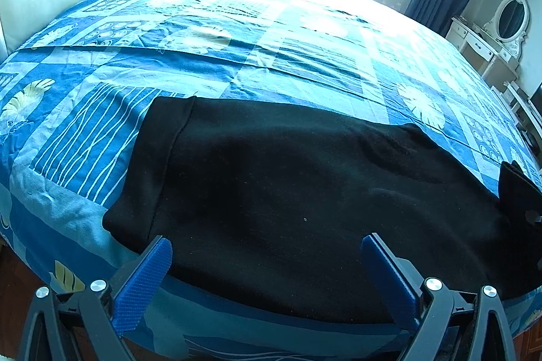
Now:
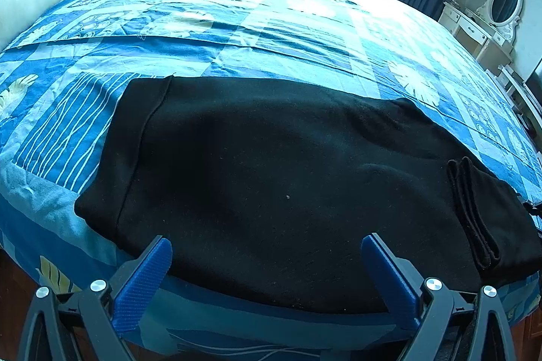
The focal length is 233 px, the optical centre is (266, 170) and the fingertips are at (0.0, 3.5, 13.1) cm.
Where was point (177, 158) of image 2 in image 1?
[204, 180]
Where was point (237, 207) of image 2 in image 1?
[260, 228]
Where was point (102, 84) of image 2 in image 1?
[123, 97]
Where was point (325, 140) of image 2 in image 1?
[339, 167]
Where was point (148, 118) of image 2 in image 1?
[174, 139]
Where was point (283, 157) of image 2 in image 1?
[301, 183]
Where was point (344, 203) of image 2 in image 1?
[355, 225]
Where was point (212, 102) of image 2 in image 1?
[236, 126]
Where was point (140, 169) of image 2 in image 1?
[168, 188]
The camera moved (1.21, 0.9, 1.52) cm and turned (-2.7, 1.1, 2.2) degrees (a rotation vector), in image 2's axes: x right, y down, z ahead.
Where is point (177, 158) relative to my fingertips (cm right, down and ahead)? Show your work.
In image 1: (204, 180)
Lens distortion: too large to triangulate
Depth ≈ 14.8 cm
Right of the camera ≈ -6.0 cm
Down from the camera ≈ -0.8 cm
Offset = (right, down, depth) − fingertips = (-6.0, -0.8, 14.8) − (0.0, 3.5, 13.1) = (-6.0, -4.3, 1.7) cm
Between the fingers? no
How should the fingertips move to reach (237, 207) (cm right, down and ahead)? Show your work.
In image 1: (260, 228)
Lens distortion: small
With the camera's turn undone = (260, 228) rotated by (2.7, -1.1, -2.2) degrees = (258, 217)
Shift in x = 258 − 237 = 21 px
Pixels from centre = 258 − 266 = -8 px
Depth = (focal length × move right − pixels from centre × move ahead) ÷ shift = (233 × 1.21 − (-8) × 1.52) ÷ 21 = (281.93 − (-12.16)) ÷ 21 = 294.09 ÷ 21 = 14.0 cm
Right of the camera = (x − centre x) × depth ÷ focal length = (237 − 266) × 14.0 ÷ 233 = -1.7 cm
Down from the camera = (y − centre y) × depth ÷ focal length = (207 − 170) × 14.0 ÷ 233 = 2.2 cm
Offset = (right, down, depth) − fingertips = (-1.7, 2.2, 14.0) − (0.0, 3.5, 13.1) = (-1.7, -1.3, 0.9) cm
Between the fingers? maybe
